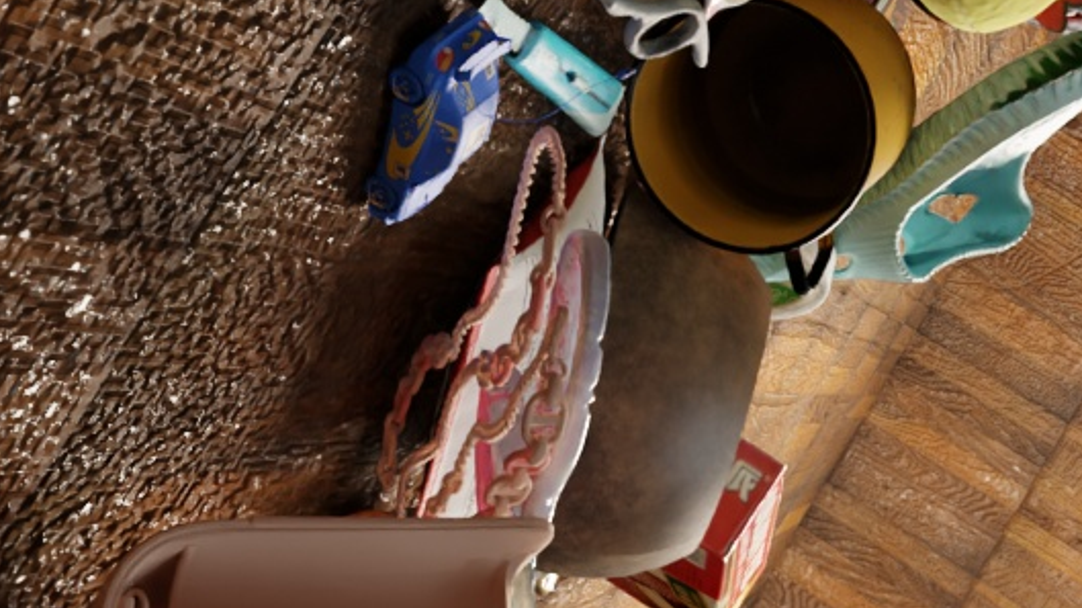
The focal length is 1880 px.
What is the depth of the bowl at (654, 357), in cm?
77.8
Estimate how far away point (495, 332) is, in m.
0.674
